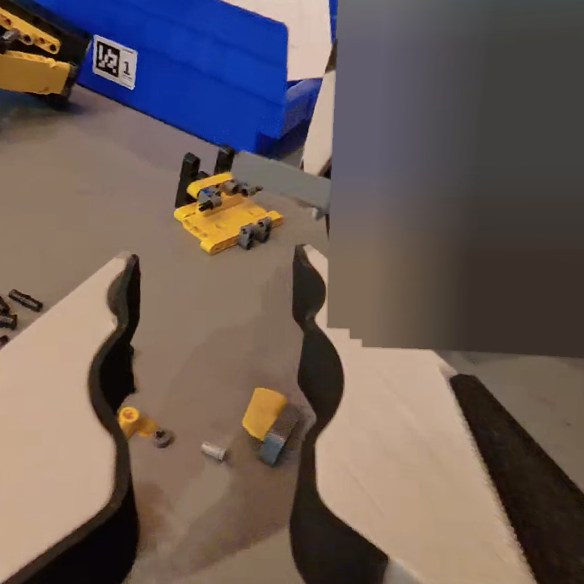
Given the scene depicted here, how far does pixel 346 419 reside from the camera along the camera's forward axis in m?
0.086

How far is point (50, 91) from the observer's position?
1.262 feet

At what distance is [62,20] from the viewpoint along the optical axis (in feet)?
1.257

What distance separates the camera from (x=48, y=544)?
0.062 m

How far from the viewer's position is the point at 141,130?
0.429 m

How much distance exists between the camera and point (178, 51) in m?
0.410

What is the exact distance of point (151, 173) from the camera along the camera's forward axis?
38.2 cm

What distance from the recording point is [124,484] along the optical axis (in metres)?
0.071

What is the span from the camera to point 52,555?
61mm
